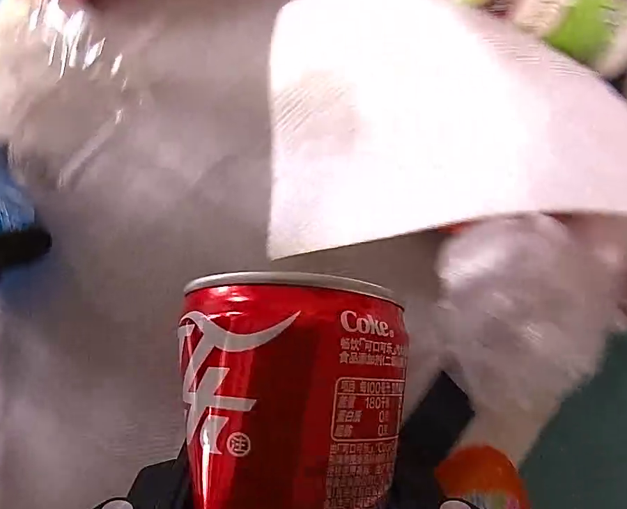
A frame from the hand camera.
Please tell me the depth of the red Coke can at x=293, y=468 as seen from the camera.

7.0 cm or so.

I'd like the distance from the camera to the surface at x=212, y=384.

That's 7.5 cm.

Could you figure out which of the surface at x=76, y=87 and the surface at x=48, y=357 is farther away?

Farther: the surface at x=76, y=87

